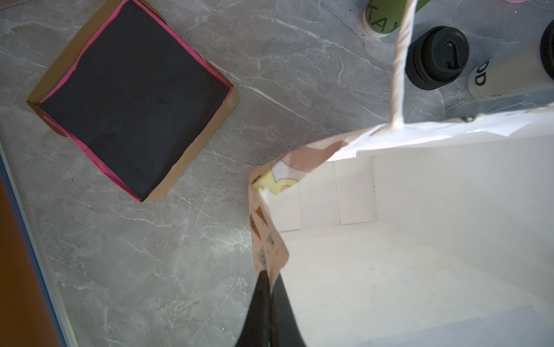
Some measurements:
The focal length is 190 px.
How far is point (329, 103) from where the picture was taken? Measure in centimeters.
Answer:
about 34.4 cm
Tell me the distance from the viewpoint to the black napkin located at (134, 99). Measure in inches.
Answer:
about 11.1 in
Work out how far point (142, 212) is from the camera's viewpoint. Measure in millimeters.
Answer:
about 328 mm
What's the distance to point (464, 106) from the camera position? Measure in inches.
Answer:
about 14.1 in
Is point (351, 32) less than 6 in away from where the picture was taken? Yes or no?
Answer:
no
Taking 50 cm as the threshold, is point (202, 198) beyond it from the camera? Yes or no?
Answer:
no
